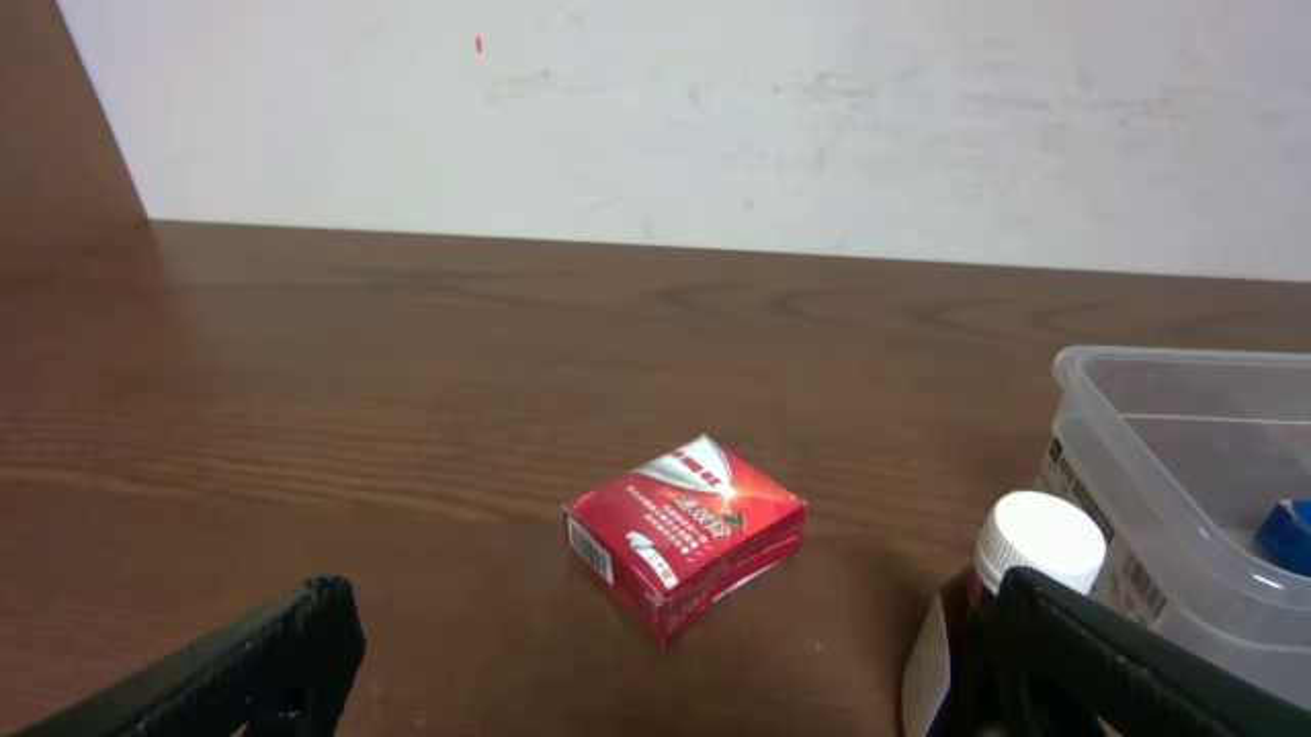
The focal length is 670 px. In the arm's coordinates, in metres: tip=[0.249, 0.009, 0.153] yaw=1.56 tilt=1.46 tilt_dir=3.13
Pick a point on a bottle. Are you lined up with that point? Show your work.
Bottle: at (1039, 533)
Where the gripper would land, going straight down: below the image
Gap right in the image ≈ 0.108 m
Gap up in the image ≈ 0.069 m
Image right, in the arm's axes = (cos(yaw), sin(yaw)) = (cos(1.56), sin(1.56)) = (0.011, 1.000)
Image up, in the arm's axes = (-sin(yaw), cos(yaw)) = (-1.000, 0.011)
Move = gap right × image right + gap up × image up = 0.108 × (0.011, 1.000) + 0.069 × (-1.000, 0.011) = (-0.068, 0.109) m
Goal = tip + move = (0.249, 0.009) + (-0.068, 0.109) = (0.181, 0.118) m
Length of the move = √((-0.068)² + 0.109²) = 0.128 m
Lined up (within 0.02 m)? 0.128 ≥ 0.02, so no
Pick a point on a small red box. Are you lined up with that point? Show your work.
Small red box: at (685, 529)
Where the gripper would land, going straight down: below the image
Gap right in the image ≈ 0.016 m
Gap up in the image ≈ 0.137 m
Image right, in the arm's axes = (cos(yaw), sin(yaw)) = (cos(1.56), sin(1.56)) = (0.011, 1.000)
Image up, in the arm's axes = (-sin(yaw), cos(yaw)) = (-1.000, 0.011)
Move = gap right × image right + gap up × image up = 0.016 × (0.011, 1.000) + 0.137 × (-1.000, 0.011) = (-0.137, 0.018) m
Goal = tip + move = (0.249, 0.009) + (-0.137, 0.018) = (0.112, 0.027) m
Length of the move = √((-0.137)² + 0.018²) = 0.138 m
Lined up (within 0.02 m)? 0.138 ≥ 0.02, so no
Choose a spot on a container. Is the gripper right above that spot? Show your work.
Container: at (1168, 426)
Where the gripper would land, going straight down: below the image
Gap right in the image ≈ 0.236 m
Gap up in the image ≈ 0.180 m
Image right, in the arm's axes = (cos(yaw), sin(yaw)) = (cos(1.56), sin(1.56)) = (0.011, 1.000)
Image up, in the arm's axes = (-sin(yaw), cos(yaw)) = (-1.000, 0.011)
Move = gap right × image right + gap up × image up = 0.236 × (0.011, 1.000) + 0.180 × (-1.000, 0.011) = (-0.177, 0.238) m
Goal = tip + move = (0.249, 0.009) + (-0.177, 0.238) = (0.072, 0.247) m
Length of the move = √((-0.177)² + 0.238²) = 0.297 m
Lined up (within 0.02 m)? 0.297 ≥ 0.02, so no
